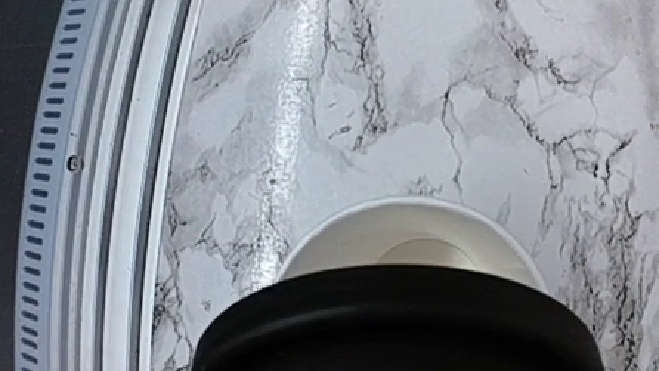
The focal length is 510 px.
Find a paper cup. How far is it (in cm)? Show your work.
Position in the image: (398, 229)
Opposite edges: (308, 235), (520, 245)
Apparent size = sqrt((520 - 308)^2 + (245 - 235)^2) = 212 px
Physical size: about 10.7 cm
Depth = focal length * physical size / apparent size = 510 * 10.7 / 212 = 25.7 cm
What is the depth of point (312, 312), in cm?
7.2
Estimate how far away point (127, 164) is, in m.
0.282
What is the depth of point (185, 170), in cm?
27.4
